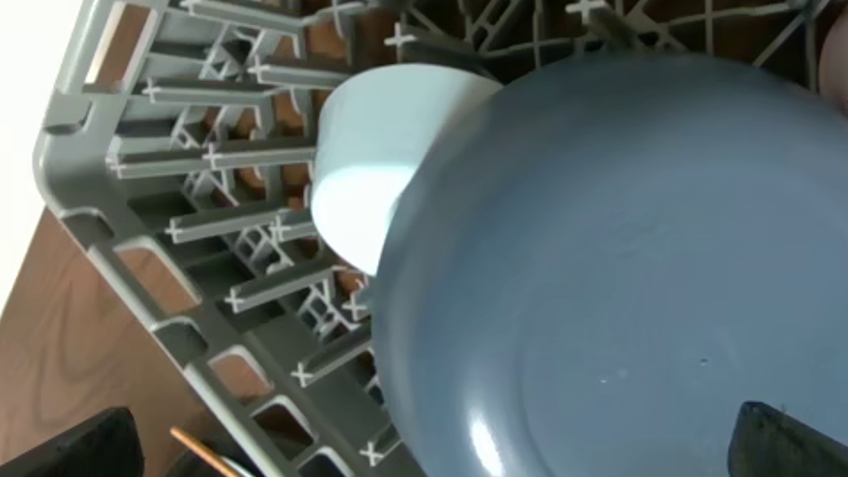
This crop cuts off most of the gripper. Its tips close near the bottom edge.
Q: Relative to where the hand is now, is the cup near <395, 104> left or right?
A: left
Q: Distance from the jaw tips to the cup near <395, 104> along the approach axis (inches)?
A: 5.8
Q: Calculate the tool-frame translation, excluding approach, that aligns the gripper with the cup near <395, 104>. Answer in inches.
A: 0.6 to the left; 1.1 up
